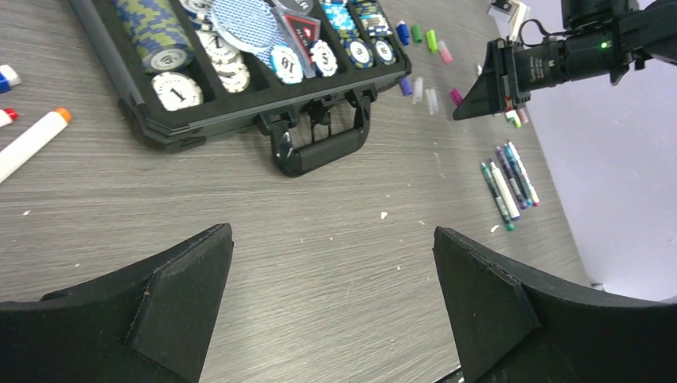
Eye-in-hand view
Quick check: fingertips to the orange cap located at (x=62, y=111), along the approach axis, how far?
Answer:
Around 11.7 centimetres
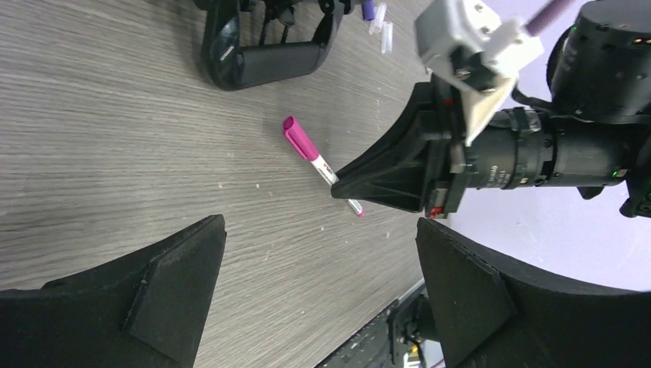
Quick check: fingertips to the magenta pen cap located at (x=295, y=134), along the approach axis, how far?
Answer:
Around 10.5 centimetres
